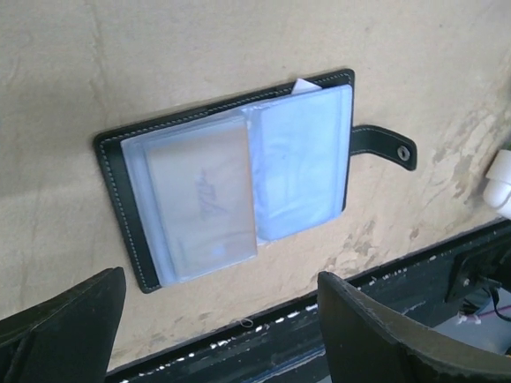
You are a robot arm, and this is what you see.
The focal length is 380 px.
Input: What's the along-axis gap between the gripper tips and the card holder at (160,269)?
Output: Roughly 44 mm ahead of the tips.
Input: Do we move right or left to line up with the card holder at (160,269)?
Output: The answer is left.
